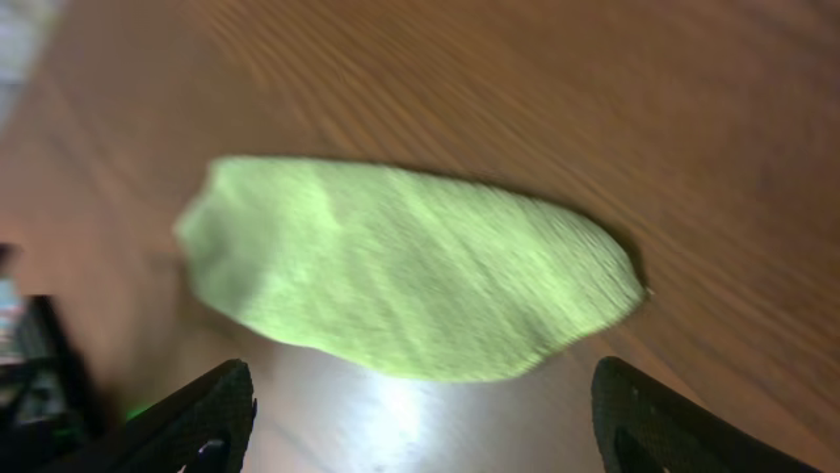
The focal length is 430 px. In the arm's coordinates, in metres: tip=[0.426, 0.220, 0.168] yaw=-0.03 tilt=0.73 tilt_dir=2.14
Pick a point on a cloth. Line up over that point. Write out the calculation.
Cloth: at (433, 276)
Spot straight below the gripper: (549, 337)
Error right in the image ~ -0.072 m
Error up in the image ~ 0.036 m
Image right, in the arm's axes = (cos(yaw), sin(yaw)) = (cos(-0.03), sin(-0.03)) = (1.000, -0.030)
Image up, in the arm's axes = (-sin(yaw), cos(yaw)) = (0.030, 1.000)
Move = error right * image right + error up * image up = -0.072 * (1.000, -0.030) + 0.036 * (0.030, 1.000) = (-0.071, 0.038) m
New position = tip + move = (0.426, 0.220) + (-0.071, 0.038) = (0.355, 0.258) m
Length of the move = sqrt((-0.071)**2 + 0.038**2) = 0.081 m
Lined up to begin with (within 0.02 m)? 0.081 >= 0.02, so no
